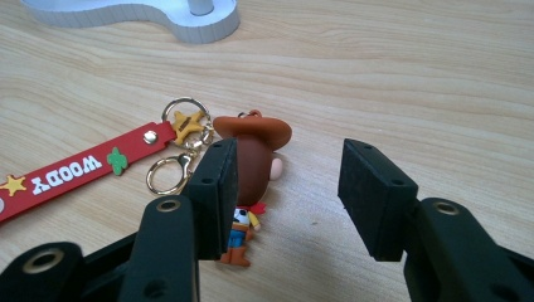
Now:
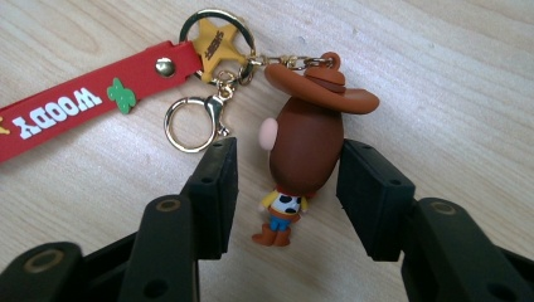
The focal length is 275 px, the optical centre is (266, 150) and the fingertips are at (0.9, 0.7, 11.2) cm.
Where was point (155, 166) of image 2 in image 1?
[135, 211]
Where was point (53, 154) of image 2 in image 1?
[51, 214]
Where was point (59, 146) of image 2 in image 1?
[58, 207]
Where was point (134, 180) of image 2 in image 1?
[115, 225]
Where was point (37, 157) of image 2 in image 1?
[36, 219]
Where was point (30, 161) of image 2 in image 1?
[29, 223]
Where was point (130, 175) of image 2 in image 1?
[112, 221]
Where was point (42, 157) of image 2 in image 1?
[40, 219]
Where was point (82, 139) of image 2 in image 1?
[78, 199]
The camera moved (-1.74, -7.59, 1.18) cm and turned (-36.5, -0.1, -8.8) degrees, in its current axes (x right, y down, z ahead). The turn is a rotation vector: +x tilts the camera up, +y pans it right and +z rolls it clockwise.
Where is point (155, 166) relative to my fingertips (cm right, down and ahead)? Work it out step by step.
Same point in image 1: (135, 211)
Lens distortion: small
Corrected for the turn = (135, 211) rotated by (36.5, 0.1, 8.8) degrees = (129, 4)
Shift in y = 4 - 166 = -162 px
Pixels from centre = 4 - 150 = -146 px
Depth = (focal length * move down - pixels from centre * move ahead) / shift = (275 * (-7.59) - (-146) * 1.18) / (-162) = (-2087.25 - (-172.28)) / (-162) = -1914.97 / (-162) = 11.8 cm
Right of the camera = (x - centre x) * depth / focal length = (155 - 266) * 11.8 / 275 = -4.8 cm
Down from the camera = (y - centre y) * depth / focal length = (166 - 150) * 11.8 / 275 = 0.7 cm
From the fingertips = (right, down, depth) - fingertips = (-4.8, 0.7, 11.8) - (0.9, 0.7, 11.2) = (-5.7, 0.0, 0.6) cm
Would closing now pinch that exact spot? no
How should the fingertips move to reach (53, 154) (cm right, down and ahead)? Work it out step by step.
Same point in image 1: (51, 214)
Lens distortion: small
Corrected for the turn = (51, 214) rotated by (36.5, 0.1, 8.8) degrees = (36, -8)
Shift in y = -8 - 154 = -162 px
Pixels from centre = -8 - 150 = -158 px
Depth = (focal length * move down - pixels from centre * move ahead) / shift = (275 * (-7.59) - (-158) * 1.18) / (-162) = (-2087.25 - (-186.44)) / (-162) = -1900.81 / (-162) = 11.7 cm
Right of the camera ~ -9.2 cm
Down from the camera ~ 0.1 cm
From the fingertips = (right, down, depth) - fingertips = (-9.2, 0.1, 11.7) - (0.9, 0.7, 11.2) = (-10.1, -0.6, 0.5) cm
Would closing now pinch that exact spot? no
